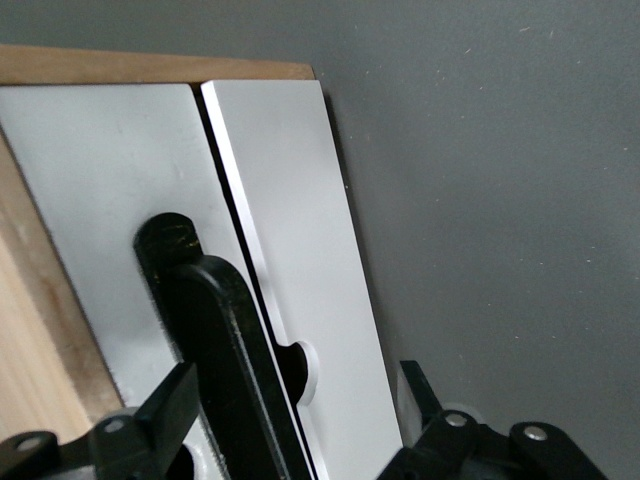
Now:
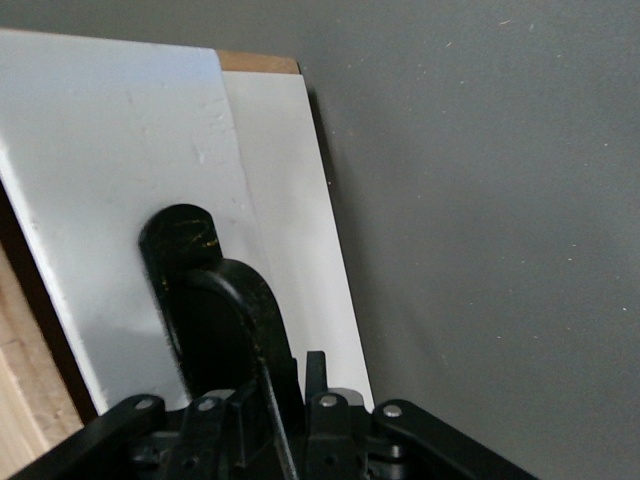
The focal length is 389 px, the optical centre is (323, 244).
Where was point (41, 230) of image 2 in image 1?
moved
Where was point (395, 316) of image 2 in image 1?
[413, 317]
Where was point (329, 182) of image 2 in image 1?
[346, 186]
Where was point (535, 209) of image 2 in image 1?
[554, 212]
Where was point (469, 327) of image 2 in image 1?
[487, 327]
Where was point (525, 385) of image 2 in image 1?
[543, 383]
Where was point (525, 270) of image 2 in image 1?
[543, 271]
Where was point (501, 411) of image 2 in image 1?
[519, 409]
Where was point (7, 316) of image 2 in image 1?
[61, 330]
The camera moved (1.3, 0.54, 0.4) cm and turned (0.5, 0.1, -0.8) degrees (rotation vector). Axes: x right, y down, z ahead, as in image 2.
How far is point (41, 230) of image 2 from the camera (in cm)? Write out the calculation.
Match in image 1: it moved, so can't triangulate
Depth ≈ 12.1 cm
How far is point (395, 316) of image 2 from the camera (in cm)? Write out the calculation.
Match in image 1: (413, 317)
Lens distortion: small
Corrected for the turn = (413, 317) rotated by (-0.5, -0.1, 0.8) degrees = (411, 322)
Shift in x = 411 - 395 = 16 px
Pixels from centre = 411 - 323 = 88 px
Depth = (focal length * move right - pixels from centre * move ahead) / shift = (389 * 1.3 - 88 * 0.4) / 16 = (505.7 - 35.2) / 16 = 470.5 / 16 = 29.4 cm
